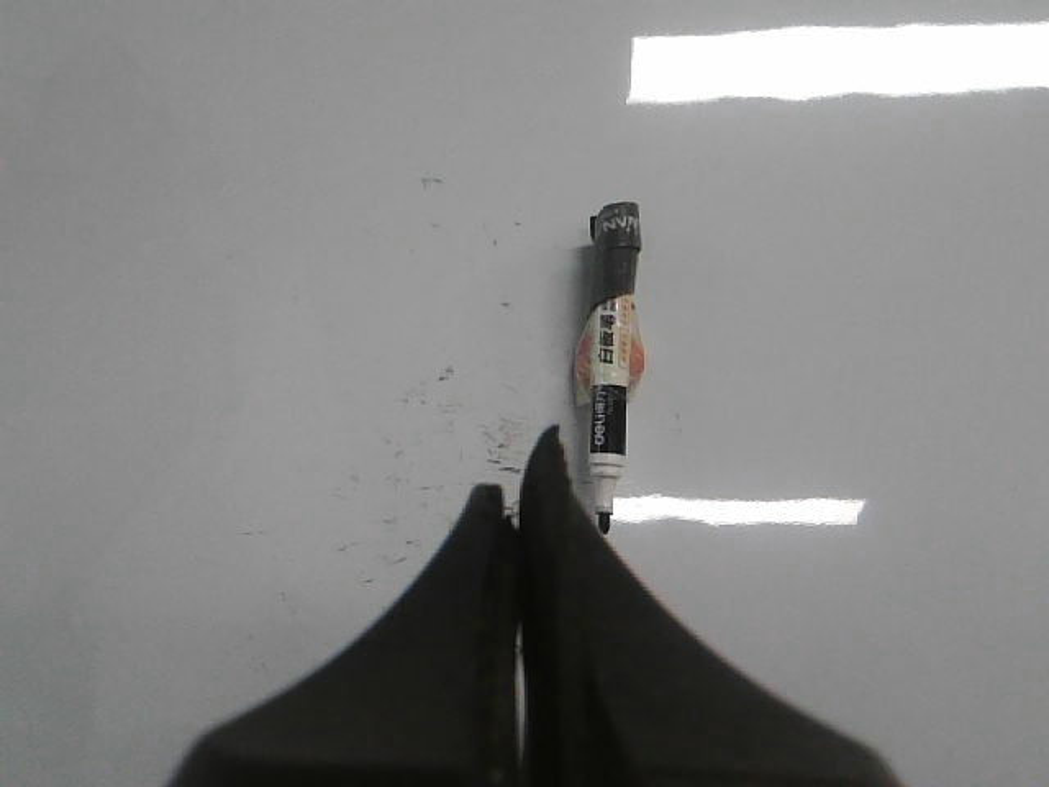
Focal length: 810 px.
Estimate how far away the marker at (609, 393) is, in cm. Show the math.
Actual span ≈ 13.1 cm
Edges: (609, 205), (609, 520)
Span in the image = 520 - 205 = 315 px
Depth = focal length × actual span / span in the image = 810 × 13.1 / 315 = 33.7 cm
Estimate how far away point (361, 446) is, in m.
0.343
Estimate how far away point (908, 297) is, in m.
0.357
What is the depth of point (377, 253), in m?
0.363
